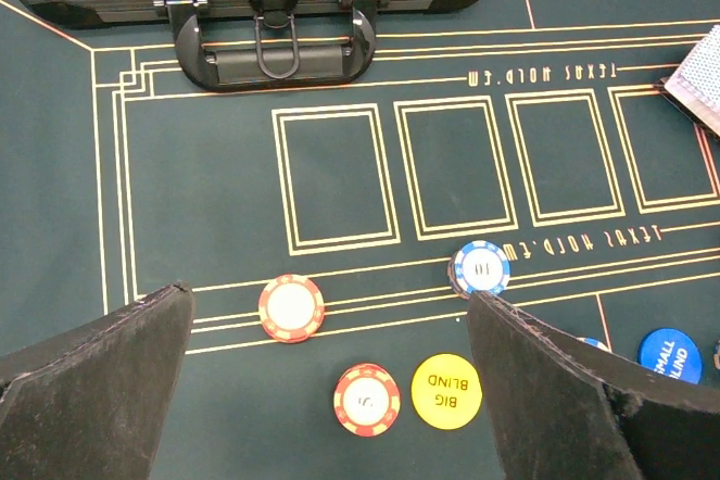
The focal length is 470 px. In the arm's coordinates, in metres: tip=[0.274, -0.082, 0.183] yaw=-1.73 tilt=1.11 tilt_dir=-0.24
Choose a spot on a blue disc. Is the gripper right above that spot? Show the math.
Blue disc: at (670, 357)
Where the gripper would land: (302, 323)
Gap right in the picture ≈ 0.270 m
Gap up in the picture ≈ -0.021 m
Picture right, in the arm's axes = (cos(yaw), sin(yaw)) = (cos(-1.73), sin(-1.73)) = (-0.159, -0.987)
Picture up, in the arm's axes = (-sin(yaw), cos(yaw)) = (0.987, -0.159)
Move = gap right × picture right + gap up × picture up = 0.270 × (-0.159, -0.987) + (-0.021) × (0.987, -0.159) = (-0.064, -0.263) m
Goal = tip + move = (0.274, -0.082) + (-0.064, -0.263) = (0.210, -0.345) m
Length of the move = √((-0.064)² + (-0.263)²) = 0.271 m
Lined up (within 0.02 m)? 0.271 ≥ 0.02, so no
